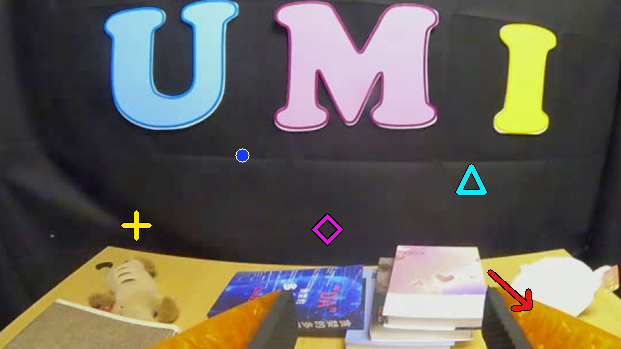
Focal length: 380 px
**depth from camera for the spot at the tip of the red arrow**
4.4 inches.

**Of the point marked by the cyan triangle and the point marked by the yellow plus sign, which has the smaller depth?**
The point marked by the cyan triangle is the nearer one.

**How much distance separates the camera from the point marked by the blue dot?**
It's 33.4 inches away.

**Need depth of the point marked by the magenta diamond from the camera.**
Estimated at 34.5 inches.

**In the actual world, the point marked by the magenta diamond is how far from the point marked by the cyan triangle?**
Approximately 14.2 inches.

